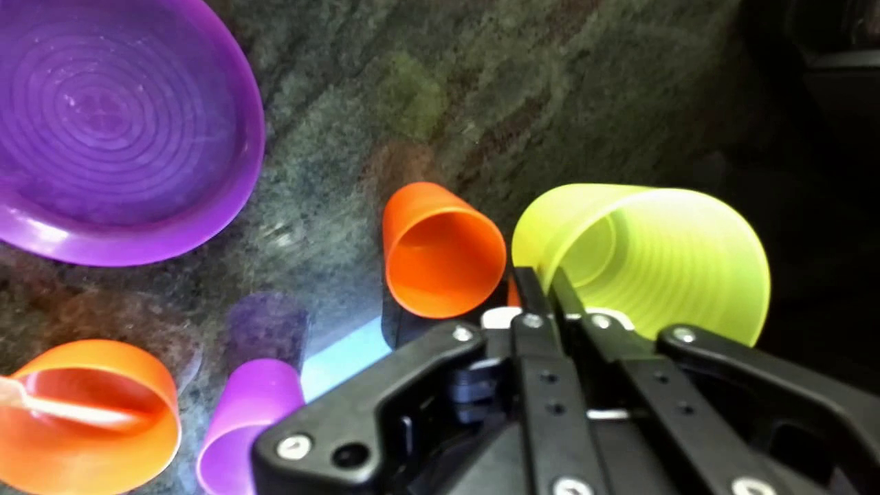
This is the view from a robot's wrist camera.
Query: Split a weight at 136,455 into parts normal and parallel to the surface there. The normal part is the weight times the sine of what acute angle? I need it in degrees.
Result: 21
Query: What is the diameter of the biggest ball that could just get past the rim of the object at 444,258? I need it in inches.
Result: 3
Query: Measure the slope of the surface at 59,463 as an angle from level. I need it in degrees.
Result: 76
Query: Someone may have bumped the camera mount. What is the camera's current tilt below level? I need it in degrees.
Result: 61
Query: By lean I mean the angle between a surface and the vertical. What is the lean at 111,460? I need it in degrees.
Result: 22
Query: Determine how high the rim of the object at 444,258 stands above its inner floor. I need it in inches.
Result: 3
